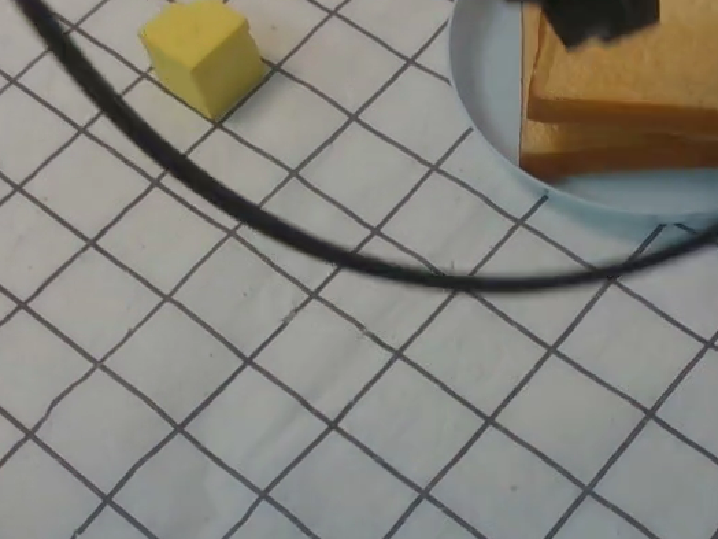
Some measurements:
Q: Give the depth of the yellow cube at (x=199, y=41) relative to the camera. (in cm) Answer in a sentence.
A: From the viewpoint of this photo, the yellow cube at (x=199, y=41) is 55.8 cm away.
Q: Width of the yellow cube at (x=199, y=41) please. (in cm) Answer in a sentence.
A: Width-wise, the yellow cube at (x=199, y=41) comes in at 5.1 cm.
